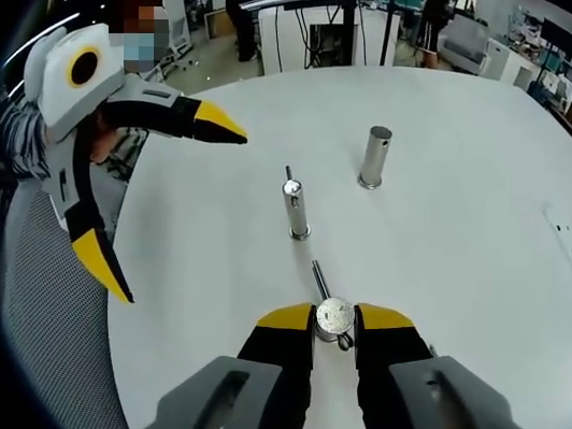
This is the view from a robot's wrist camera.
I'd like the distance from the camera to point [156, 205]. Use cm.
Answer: 24
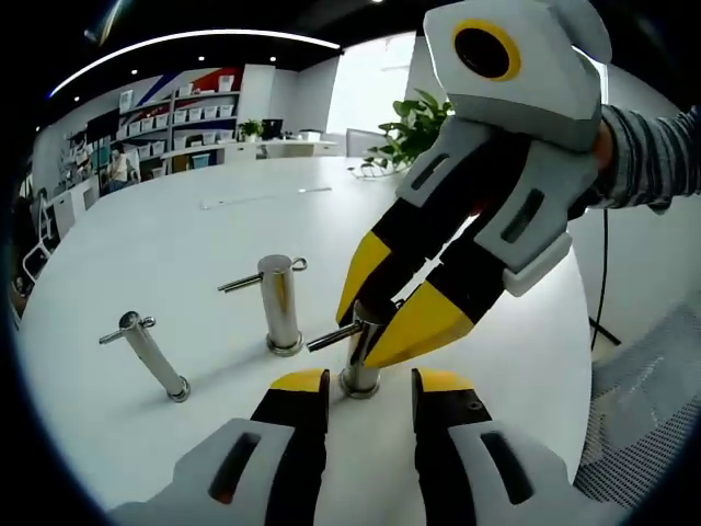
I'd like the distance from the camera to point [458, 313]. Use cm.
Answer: 8
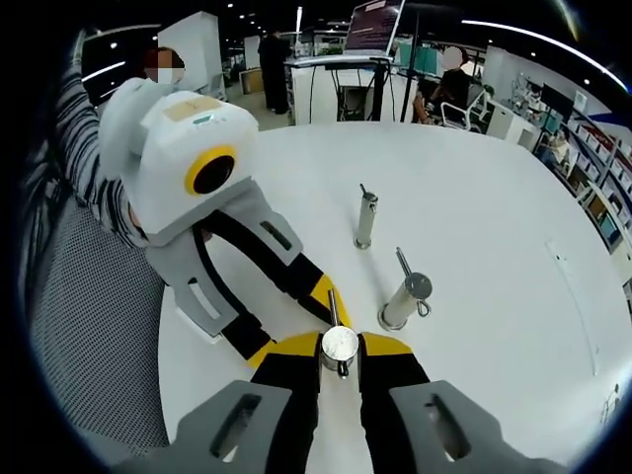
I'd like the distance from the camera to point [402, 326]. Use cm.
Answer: 16
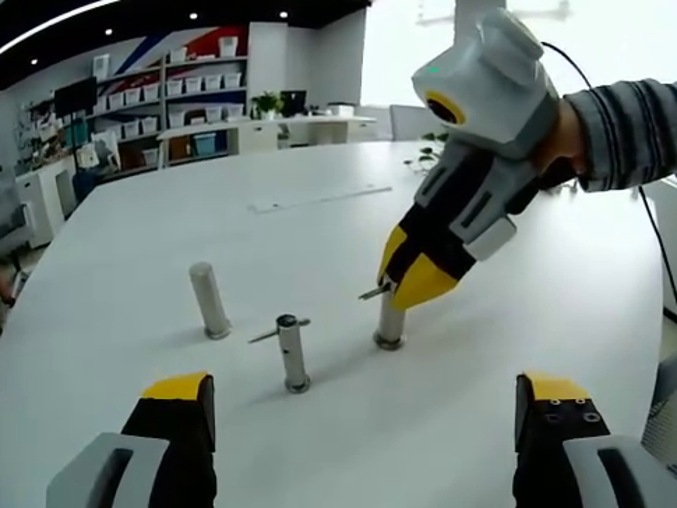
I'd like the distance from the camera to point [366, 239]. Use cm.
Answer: 40
